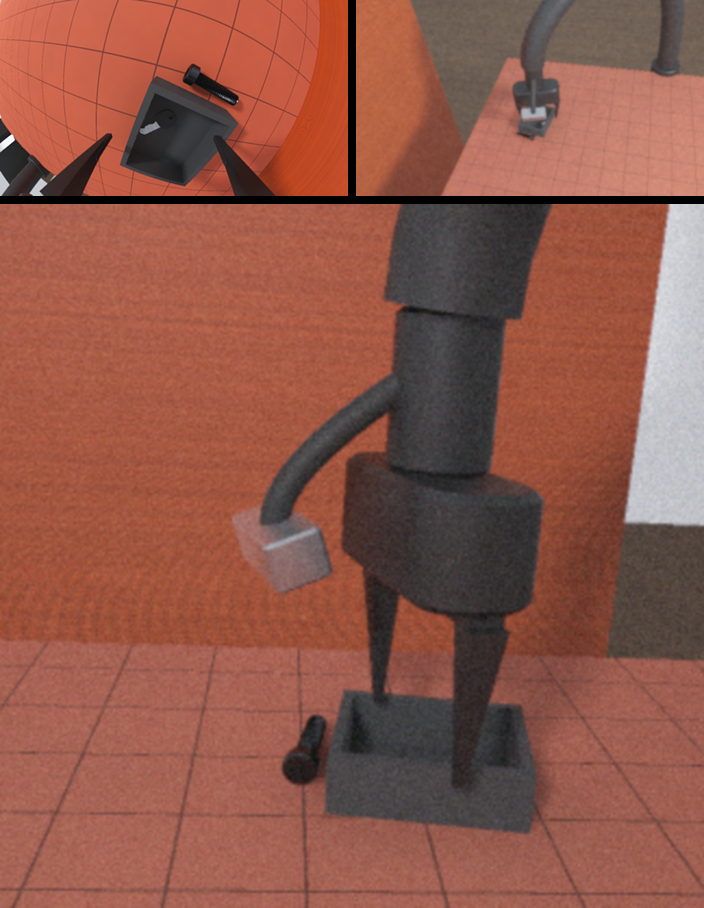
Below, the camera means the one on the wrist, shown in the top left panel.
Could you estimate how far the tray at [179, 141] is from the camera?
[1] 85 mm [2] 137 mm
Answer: [2] 137 mm
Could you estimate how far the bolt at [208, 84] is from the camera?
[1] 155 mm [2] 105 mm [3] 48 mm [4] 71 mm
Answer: [2] 105 mm
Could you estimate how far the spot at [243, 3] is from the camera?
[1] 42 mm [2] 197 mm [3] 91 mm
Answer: [3] 91 mm
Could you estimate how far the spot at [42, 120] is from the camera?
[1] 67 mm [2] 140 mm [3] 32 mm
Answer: [2] 140 mm
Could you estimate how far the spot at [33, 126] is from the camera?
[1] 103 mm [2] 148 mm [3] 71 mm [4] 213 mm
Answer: [2] 148 mm
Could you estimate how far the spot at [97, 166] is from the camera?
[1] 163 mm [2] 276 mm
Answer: [1] 163 mm
